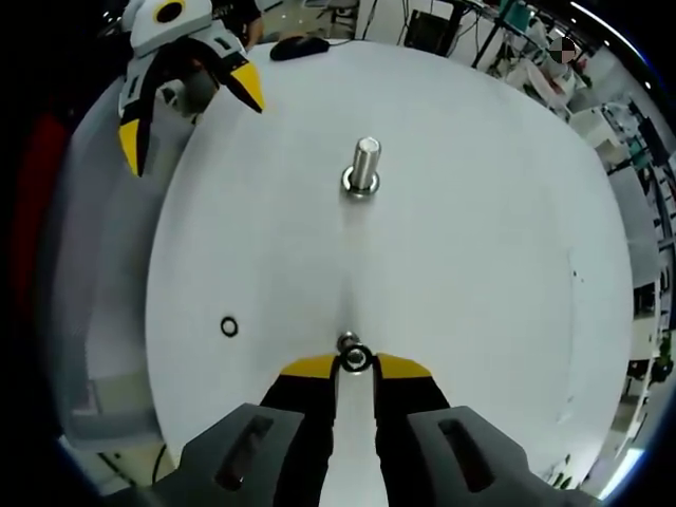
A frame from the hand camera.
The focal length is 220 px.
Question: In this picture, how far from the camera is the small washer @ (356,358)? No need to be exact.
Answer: About 13 centimeters

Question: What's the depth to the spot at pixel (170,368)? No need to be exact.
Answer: About 16 centimeters

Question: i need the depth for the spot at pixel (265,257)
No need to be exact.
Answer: About 19 centimeters

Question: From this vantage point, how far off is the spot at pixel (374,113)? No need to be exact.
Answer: About 24 centimeters

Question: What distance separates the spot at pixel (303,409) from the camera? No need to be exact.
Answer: About 6 centimeters

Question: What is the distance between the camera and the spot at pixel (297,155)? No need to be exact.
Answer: About 22 centimeters

